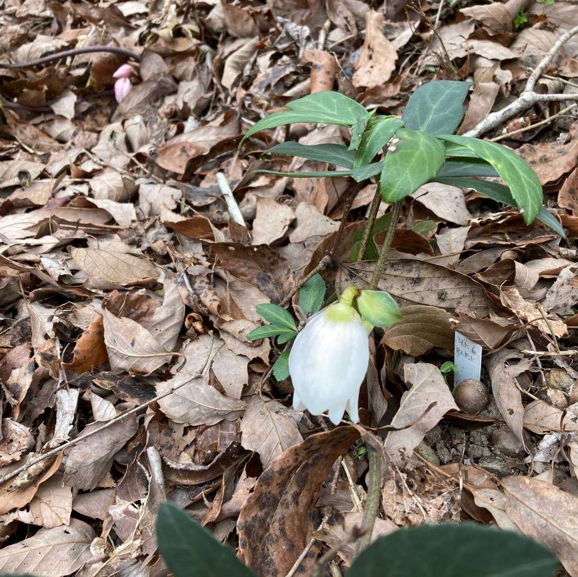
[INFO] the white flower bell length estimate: 5.7 cm.
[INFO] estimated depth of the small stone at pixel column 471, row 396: 43.1 cm.
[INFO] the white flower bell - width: 3.5 cm.
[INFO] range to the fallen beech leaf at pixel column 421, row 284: 46.4 cm.
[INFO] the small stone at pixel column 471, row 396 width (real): 1.9 cm.
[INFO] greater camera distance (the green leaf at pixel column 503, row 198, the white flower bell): The green leaf.
